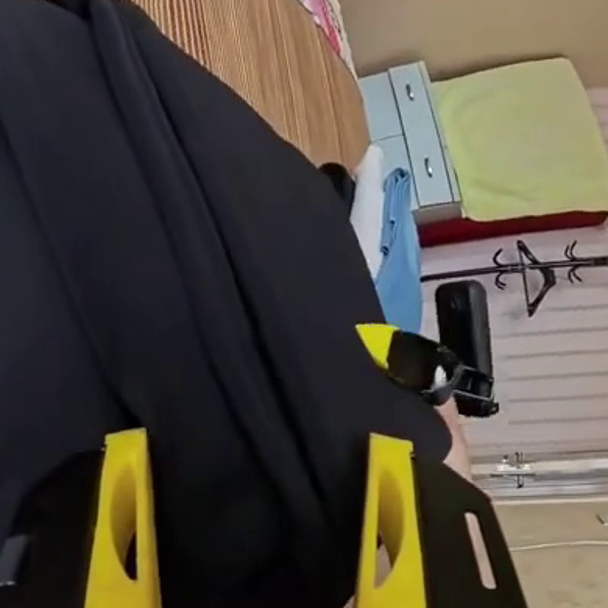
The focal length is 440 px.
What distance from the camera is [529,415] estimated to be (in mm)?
2467

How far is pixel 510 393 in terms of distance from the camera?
252.7 centimetres

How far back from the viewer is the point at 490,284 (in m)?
2.56

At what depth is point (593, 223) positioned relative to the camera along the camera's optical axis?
235.0 centimetres

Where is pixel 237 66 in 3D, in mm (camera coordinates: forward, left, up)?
(607, 86, 350)

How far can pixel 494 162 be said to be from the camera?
236.2cm

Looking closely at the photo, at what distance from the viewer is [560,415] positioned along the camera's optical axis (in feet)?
7.85

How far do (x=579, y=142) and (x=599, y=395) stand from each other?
1.46 m

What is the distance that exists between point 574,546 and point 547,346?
151.6cm

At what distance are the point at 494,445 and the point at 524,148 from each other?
1.75 metres

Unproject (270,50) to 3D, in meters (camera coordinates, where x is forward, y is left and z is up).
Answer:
(0.759, 0.051, 0.467)

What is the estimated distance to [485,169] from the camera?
93.67 inches

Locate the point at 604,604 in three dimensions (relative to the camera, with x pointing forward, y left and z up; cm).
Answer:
(80.6, -81.9, -69.8)

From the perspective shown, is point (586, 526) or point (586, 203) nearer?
point (586, 526)

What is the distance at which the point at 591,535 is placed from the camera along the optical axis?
121.5 centimetres

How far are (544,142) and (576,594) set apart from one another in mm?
2263

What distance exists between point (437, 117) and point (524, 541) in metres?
2.15

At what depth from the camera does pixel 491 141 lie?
2373 millimetres

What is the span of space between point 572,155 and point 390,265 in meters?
2.06

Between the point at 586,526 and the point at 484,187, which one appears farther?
the point at 484,187
